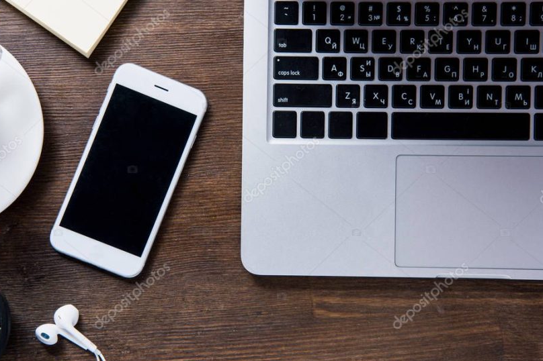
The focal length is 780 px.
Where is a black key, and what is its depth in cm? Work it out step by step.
Location: (460, 125)
Endpoints: (392, 125), (528, 127)
Size in pixels = sqrt((528 - 392)^2 + (127 - 125)^2) = 136 px
Physical size ≈ 9.0 cm
Depth = focal length * physical size / size in pixels = 780 * 9.0 / 136 = 51.6 cm
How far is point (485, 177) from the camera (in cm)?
52.0
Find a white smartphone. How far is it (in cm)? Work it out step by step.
Location: (129, 170)
Endpoints: (91, 263), (165, 78)
Size in pixels = sqrt((165 - 91)^2 + (263 - 78)^2) = 199 px
Physical size ≈ 13.9 cm
Depth = focal length * physical size / size in pixels = 780 * 13.9 / 199 = 54.5 cm
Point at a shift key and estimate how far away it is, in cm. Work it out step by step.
Location: (302, 95)
Endpoints: (273, 94), (331, 96)
Size in pixels = sqrt((331 - 273)^2 + (96 - 94)^2) = 58 px
Physical size ≈ 3.9 cm
Depth = focal length * physical size / size in pixels = 780 * 3.9 / 58 = 52.4 cm
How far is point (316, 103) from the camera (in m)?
0.51
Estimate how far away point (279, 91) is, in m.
0.51
